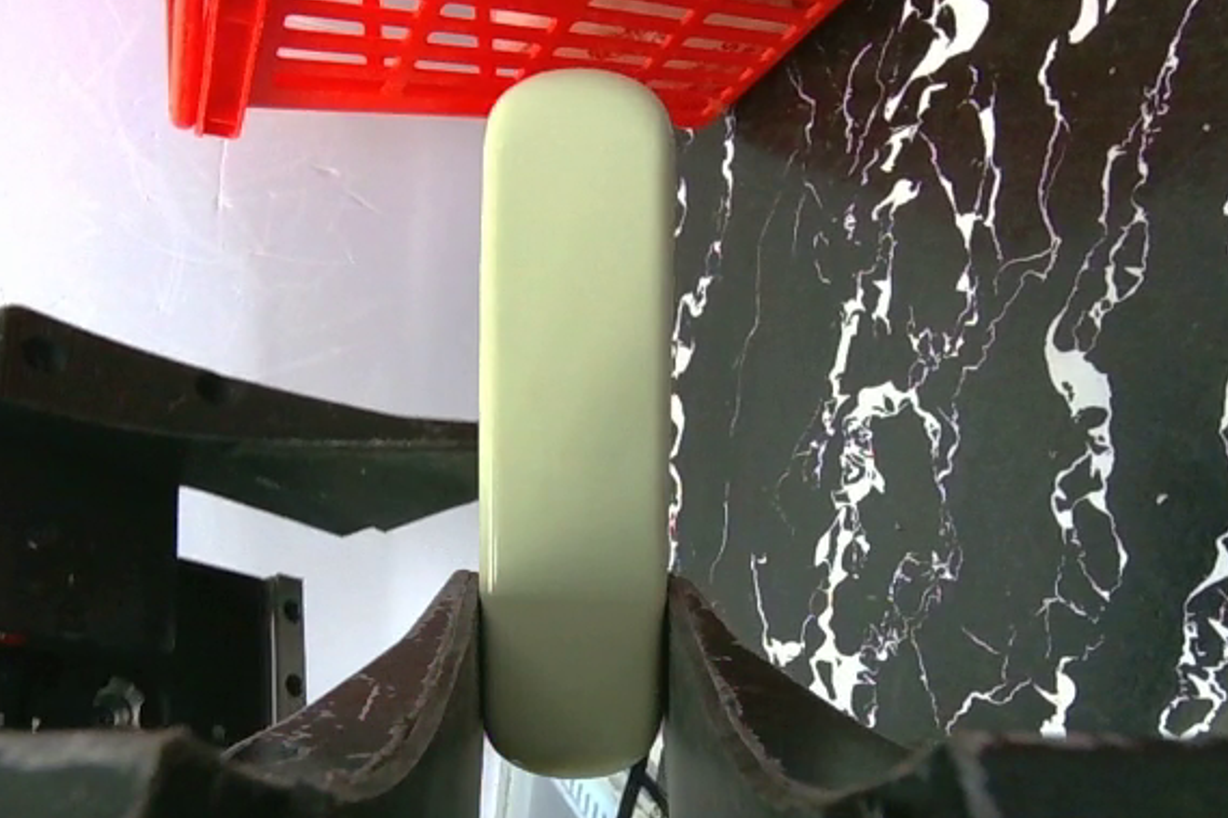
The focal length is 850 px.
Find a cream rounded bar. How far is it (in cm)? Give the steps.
Position in the image: (579, 139)
Opposite edges: (568, 776), (580, 70)
Apparent size = sqrt((580 - 568)**2 + (776 - 70)**2) = 706 px
Real size ~ 10.2 cm
Depth = focal length * real size / apparent size = 850 * 10.2 / 706 = 12.3 cm
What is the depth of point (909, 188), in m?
0.316
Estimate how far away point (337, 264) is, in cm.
49.0
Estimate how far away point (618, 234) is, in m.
0.118
